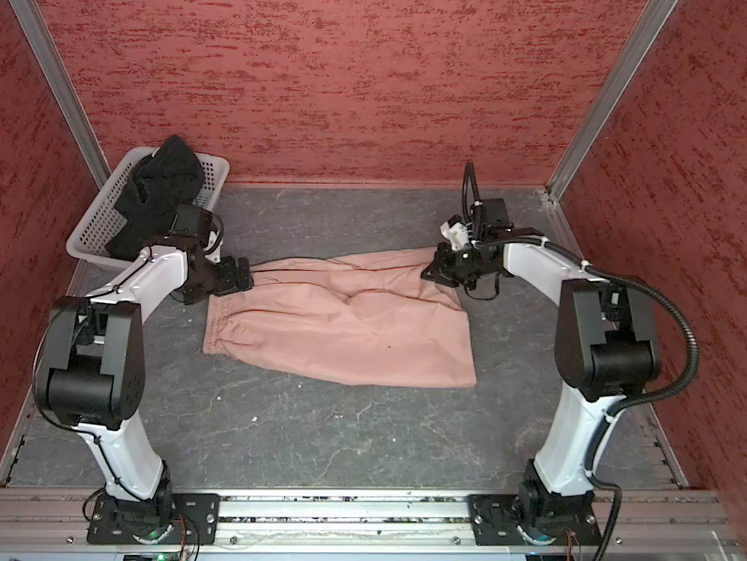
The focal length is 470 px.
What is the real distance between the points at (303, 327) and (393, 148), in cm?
51.5
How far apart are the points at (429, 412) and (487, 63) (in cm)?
71.7
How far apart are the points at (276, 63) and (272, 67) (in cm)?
1.1
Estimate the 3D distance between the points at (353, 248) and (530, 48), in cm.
56.8
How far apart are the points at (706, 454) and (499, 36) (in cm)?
84.2
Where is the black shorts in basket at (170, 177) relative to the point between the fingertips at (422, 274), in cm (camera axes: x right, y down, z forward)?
-57.4, -22.1, 13.1
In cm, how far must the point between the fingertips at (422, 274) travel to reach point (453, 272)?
10.6
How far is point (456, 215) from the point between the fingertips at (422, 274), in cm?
14.2
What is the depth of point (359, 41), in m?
0.946
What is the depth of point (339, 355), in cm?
90.2
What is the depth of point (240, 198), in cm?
121.1
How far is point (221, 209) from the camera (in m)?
1.182
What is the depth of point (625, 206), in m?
1.011
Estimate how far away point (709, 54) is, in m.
0.799
